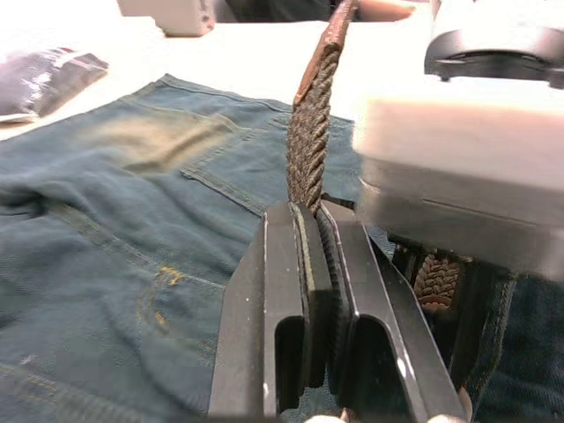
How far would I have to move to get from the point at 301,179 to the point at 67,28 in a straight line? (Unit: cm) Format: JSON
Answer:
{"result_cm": 69.5}
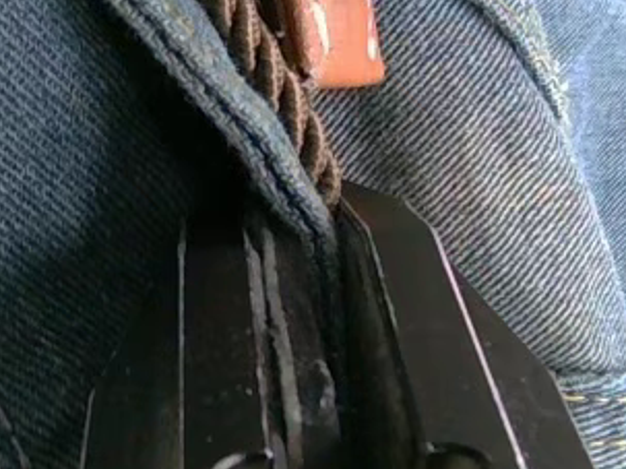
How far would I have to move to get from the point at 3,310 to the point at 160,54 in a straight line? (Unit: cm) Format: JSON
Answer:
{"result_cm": 3.1}
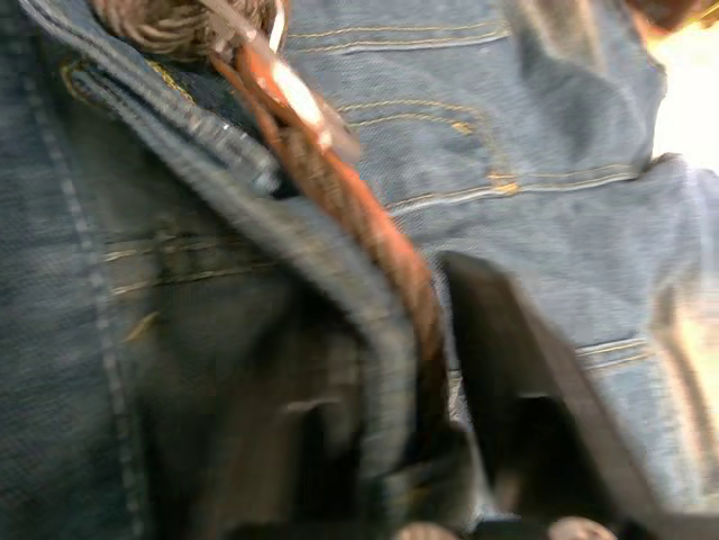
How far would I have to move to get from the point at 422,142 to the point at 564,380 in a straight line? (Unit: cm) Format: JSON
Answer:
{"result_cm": 12.8}
